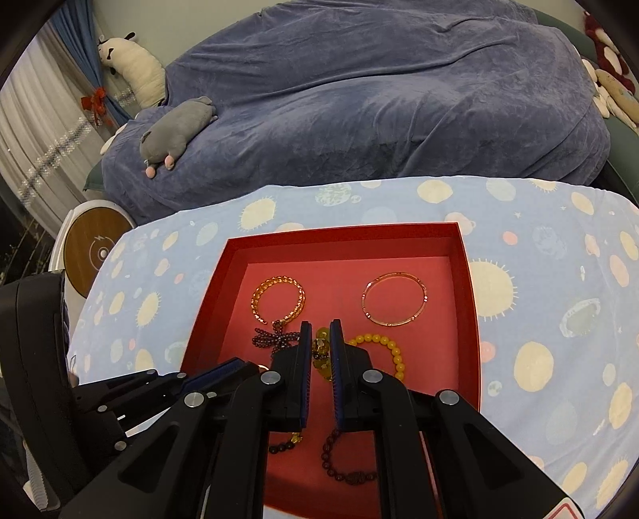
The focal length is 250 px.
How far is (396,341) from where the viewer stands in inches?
7.87

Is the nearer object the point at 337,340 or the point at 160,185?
the point at 337,340

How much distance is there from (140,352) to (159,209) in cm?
87.9

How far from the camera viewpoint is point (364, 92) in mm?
646

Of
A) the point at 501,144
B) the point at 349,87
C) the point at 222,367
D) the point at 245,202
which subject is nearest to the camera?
the point at 222,367

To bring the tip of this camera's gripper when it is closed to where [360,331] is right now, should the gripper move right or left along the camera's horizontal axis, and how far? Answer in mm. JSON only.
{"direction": "right", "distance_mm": 35}

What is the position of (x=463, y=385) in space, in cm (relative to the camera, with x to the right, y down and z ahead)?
(10.7, 8.8, 14.9)

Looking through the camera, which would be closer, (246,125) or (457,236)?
(457,236)

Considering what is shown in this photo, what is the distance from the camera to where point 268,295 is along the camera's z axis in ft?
0.874

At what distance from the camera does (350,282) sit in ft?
0.806

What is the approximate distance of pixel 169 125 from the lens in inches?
29.95

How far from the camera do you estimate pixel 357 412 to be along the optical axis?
68 mm

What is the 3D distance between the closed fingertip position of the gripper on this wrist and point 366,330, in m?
0.095

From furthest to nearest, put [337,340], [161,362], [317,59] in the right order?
1. [317,59]
2. [161,362]
3. [337,340]

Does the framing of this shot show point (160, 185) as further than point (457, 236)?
Yes

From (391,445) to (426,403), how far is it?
2.6cm

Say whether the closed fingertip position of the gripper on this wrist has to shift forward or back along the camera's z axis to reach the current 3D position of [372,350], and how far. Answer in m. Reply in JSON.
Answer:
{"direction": "forward", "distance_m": 0.073}

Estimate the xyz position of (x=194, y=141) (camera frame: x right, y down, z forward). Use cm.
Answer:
(-53.2, -53.8, 84.6)

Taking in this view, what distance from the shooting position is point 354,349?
0.318 ft

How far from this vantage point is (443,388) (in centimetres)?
16.5

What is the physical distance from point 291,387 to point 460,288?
17.1 centimetres

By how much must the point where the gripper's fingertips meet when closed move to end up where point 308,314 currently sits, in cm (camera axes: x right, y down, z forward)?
(-1.3, 0.8, 11.0)

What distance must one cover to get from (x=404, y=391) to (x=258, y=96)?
1.237 metres

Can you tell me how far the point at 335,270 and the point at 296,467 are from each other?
0.648 ft

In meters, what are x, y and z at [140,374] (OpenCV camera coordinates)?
(-0.123, 0.072, 0.125)

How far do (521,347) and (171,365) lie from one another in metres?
0.377

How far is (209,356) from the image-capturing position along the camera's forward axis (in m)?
0.225
